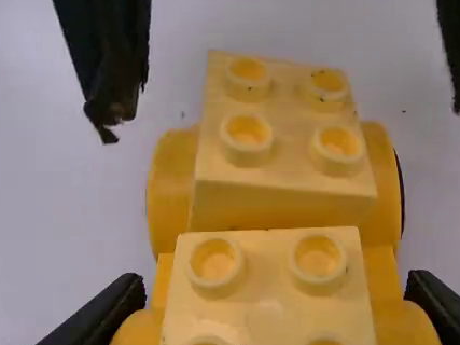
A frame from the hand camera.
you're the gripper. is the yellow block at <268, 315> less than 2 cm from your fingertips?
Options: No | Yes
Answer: No
